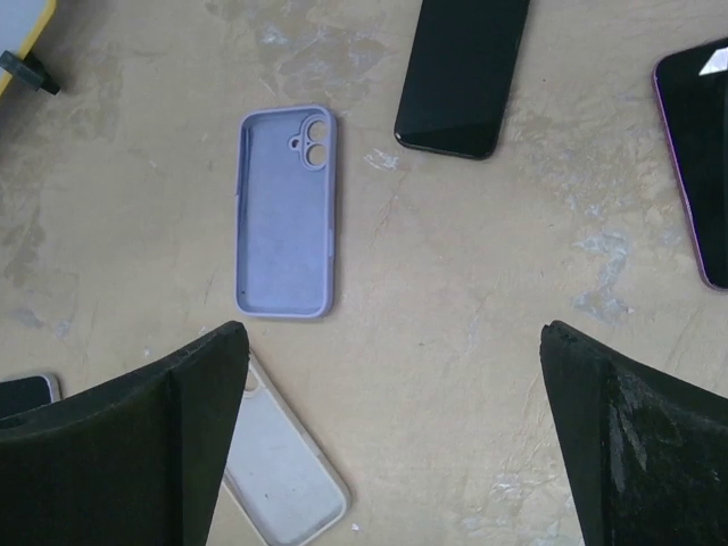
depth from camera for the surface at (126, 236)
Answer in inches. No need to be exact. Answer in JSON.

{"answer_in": 16}

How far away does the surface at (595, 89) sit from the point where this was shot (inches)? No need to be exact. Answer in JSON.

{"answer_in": 12}

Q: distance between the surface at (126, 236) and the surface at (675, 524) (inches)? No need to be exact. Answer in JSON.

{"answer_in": 17}

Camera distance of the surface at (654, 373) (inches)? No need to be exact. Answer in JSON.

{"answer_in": 4}

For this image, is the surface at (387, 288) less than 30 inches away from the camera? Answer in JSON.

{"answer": true}

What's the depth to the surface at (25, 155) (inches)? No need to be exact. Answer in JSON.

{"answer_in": 18}

